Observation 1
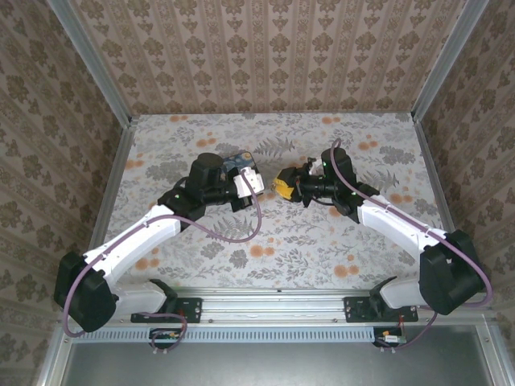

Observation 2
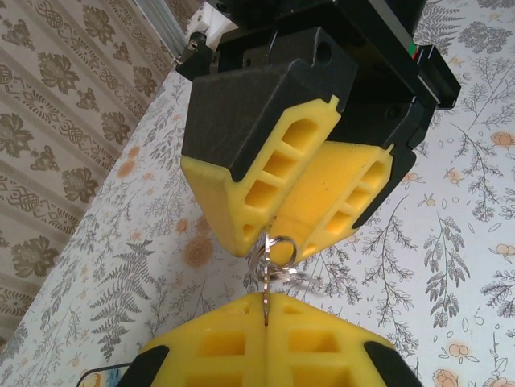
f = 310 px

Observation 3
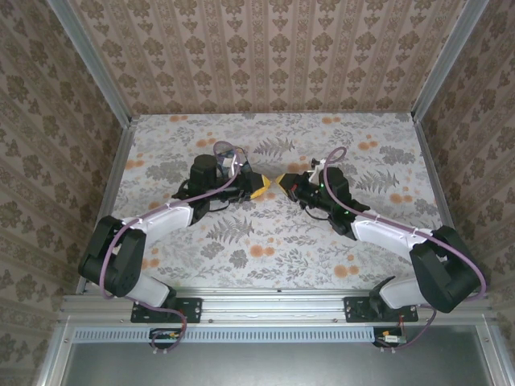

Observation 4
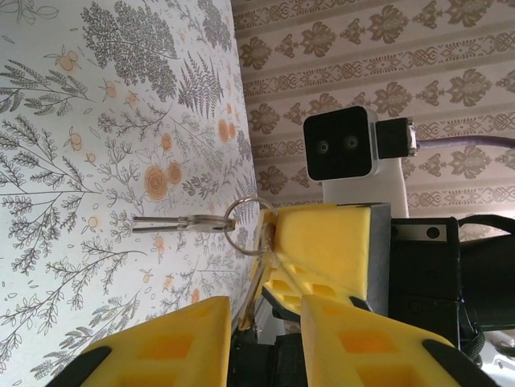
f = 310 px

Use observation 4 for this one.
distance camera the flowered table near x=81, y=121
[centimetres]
26.0

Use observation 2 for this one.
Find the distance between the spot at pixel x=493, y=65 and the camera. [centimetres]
38.8

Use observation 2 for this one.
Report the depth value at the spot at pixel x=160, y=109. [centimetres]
65.1

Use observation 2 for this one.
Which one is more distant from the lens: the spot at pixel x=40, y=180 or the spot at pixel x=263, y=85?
spot at pixel x=40, y=180

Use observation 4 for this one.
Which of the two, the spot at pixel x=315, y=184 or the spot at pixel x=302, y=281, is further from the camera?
spot at pixel x=315, y=184

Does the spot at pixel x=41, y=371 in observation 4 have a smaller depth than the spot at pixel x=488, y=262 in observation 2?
Yep.

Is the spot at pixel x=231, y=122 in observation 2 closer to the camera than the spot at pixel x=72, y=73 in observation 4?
Yep.

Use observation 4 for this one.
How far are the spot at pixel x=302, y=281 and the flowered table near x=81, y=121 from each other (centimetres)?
23.8

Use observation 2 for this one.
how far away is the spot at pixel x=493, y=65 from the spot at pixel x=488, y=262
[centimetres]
26.3

